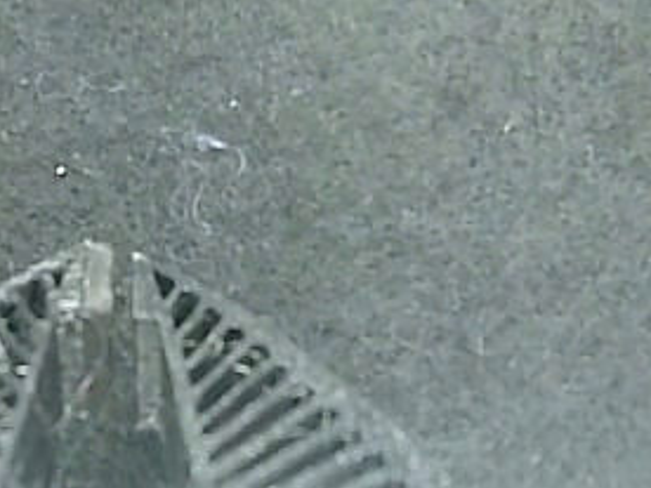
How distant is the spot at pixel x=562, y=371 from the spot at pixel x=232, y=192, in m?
0.047

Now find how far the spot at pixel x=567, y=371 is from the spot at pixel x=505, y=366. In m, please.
0.008

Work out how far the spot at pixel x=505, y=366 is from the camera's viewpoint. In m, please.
0.146

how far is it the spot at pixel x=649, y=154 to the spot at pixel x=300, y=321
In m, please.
0.050

